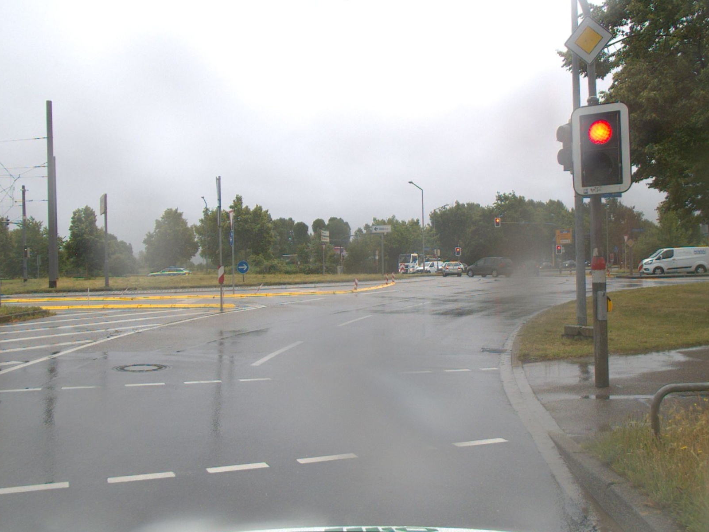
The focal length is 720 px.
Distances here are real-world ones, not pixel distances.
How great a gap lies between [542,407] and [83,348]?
7974mm

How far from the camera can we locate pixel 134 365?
10.1m

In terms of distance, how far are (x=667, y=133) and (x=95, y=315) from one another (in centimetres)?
1495

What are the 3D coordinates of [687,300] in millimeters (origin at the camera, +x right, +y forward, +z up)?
(10374, 22450, -1031)

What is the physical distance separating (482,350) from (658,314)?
24.9 feet

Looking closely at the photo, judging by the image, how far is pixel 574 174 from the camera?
8.60m

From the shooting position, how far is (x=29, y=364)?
33.5 feet

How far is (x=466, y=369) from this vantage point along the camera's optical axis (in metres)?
10.3

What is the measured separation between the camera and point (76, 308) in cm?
2116

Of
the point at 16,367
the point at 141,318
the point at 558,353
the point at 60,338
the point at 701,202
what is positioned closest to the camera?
the point at 16,367

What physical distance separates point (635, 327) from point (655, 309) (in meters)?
5.25

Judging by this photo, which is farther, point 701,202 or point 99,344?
point 701,202

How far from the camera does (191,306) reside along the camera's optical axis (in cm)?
2173

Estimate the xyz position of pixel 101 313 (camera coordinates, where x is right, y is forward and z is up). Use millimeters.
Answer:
(-7025, 19757, -1248)

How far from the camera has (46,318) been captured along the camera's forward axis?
17832 mm

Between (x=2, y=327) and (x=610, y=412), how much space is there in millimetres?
13274

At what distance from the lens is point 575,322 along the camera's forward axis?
612 inches

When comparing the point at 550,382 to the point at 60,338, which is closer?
the point at 550,382

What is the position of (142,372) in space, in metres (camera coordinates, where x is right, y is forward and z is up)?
(-2.85, 9.57, -1.36)

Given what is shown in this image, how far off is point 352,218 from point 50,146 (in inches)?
739

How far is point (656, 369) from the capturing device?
9613 mm

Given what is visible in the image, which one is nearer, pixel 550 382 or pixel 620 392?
pixel 620 392

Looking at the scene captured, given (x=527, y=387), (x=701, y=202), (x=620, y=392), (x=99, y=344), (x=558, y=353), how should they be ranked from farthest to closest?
(x=701, y=202) → (x=99, y=344) → (x=558, y=353) → (x=527, y=387) → (x=620, y=392)
